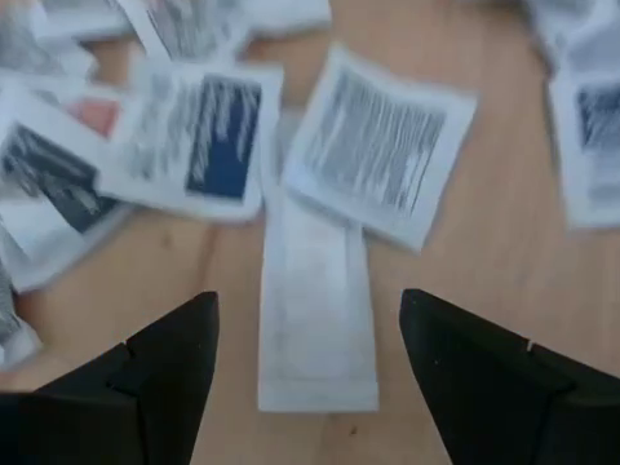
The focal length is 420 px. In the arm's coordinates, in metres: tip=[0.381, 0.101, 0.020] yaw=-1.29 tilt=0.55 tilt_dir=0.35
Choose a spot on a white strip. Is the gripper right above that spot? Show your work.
White strip: pixel (314, 314)
Going straight down, the gripper lands at: (305, 305)
Error right in the image ≈ 0.002 m
Error up in the image ≈ -0.003 m
Image right, in the arm's axes = (cos(yaw), sin(yaw)) = (cos(-1.29), sin(-1.29)) = (0.277, -0.961)
Image up, in the arm's axes = (-sin(yaw), cos(yaw)) = (0.961, 0.277)
Move = error right · image right + error up · image up = 0.002 · (0.277, -0.961) + (-0.003) · (0.961, 0.277) = (-0.002, -0.003) m
Goal = tip + move = (0.381, 0.101) + (-0.002, -0.003) = (0.379, 0.098) m
Length of the move = √((-0.002)² + (-0.003)²) = 0.004 m
Lined up (within 0.02 m)? 0.004 < 0.02, so yes
